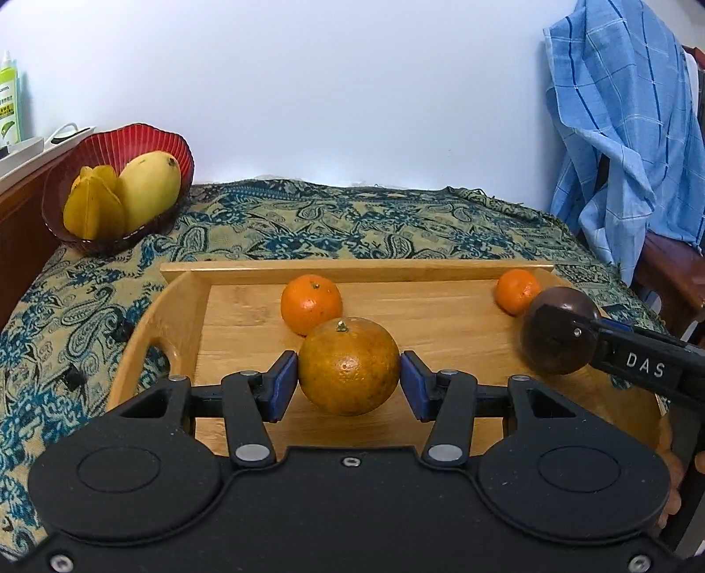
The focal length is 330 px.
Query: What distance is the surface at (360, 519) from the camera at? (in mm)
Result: 43 mm
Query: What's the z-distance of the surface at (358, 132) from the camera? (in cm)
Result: 54.5 cm
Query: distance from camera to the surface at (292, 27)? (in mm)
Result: 415 mm
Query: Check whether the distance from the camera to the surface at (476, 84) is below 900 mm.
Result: yes
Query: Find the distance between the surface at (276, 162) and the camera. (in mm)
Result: 551 mm
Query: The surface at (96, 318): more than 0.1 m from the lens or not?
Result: yes
